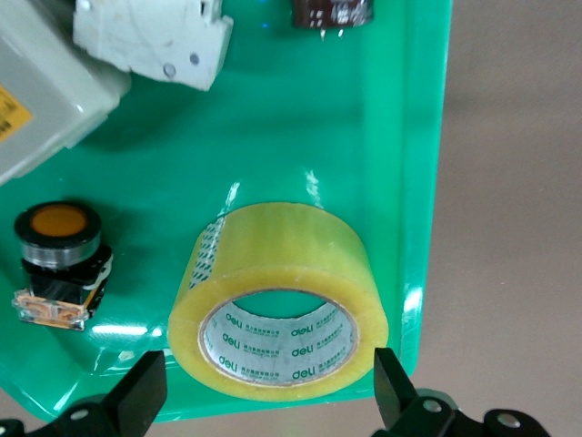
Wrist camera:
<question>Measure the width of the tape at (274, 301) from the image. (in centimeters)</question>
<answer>9.3 cm</answer>
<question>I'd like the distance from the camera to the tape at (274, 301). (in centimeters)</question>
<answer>22.3 cm</answer>
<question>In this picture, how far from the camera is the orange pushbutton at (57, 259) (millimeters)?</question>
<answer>158 mm</answer>
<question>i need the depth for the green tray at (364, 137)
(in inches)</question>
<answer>6.4 in</answer>
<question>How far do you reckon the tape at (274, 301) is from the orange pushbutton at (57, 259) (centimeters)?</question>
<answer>12.0 cm</answer>
